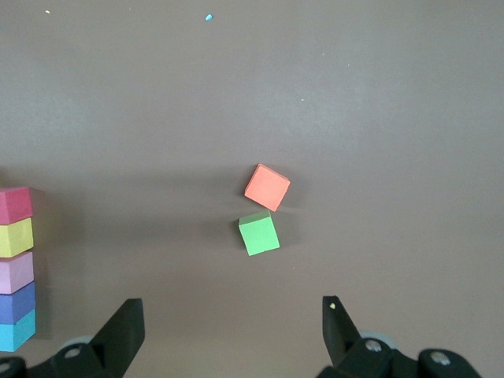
What's the forward offset of the green cube at (257, 231) from the fingertips along the tool axis? (in metres) Leave out the unit.
0.374
Should the end effector go left or right so it's aligned with the orange block at (266, 188)?
right
Should the hand be moved left or right to match up with the green cube at (257, 231)?
right
Tell me the up/down offset of the orange block at (266, 188) relative to the end effector's line of sight in the wrist image. (in metres)
up by 0.020
